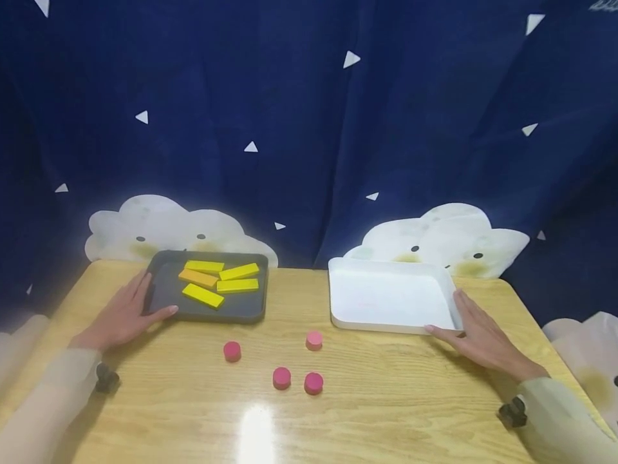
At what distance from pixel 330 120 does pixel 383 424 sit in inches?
21.04

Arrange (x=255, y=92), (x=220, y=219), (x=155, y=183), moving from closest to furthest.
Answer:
(x=255, y=92) → (x=155, y=183) → (x=220, y=219)

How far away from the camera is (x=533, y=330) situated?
665 millimetres

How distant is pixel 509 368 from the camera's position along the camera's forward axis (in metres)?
0.504

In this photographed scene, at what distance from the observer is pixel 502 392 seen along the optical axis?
55.1cm

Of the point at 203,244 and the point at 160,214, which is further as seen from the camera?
the point at 203,244

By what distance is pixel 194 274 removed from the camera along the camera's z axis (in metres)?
0.668

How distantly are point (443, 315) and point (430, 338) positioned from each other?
7.9 centimetres

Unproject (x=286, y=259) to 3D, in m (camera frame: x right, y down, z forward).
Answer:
(-0.055, 0.073, 0.728)

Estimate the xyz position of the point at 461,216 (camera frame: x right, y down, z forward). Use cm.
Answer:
(30.1, -3.4, 64.7)

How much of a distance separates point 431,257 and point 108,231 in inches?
28.59

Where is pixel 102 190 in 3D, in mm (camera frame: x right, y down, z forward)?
(-412, -91, 577)

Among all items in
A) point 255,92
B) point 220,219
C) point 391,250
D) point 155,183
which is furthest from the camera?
point 391,250

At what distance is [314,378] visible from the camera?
1.684 feet

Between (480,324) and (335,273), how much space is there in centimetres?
28.3

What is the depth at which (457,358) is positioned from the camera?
1.965 ft

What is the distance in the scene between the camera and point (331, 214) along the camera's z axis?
614mm

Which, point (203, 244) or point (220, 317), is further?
point (203, 244)

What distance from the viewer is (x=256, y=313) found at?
0.628 m

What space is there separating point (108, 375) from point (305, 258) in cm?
44.3

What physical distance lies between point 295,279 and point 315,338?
17.6 cm

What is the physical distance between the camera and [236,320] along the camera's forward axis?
0.615 meters
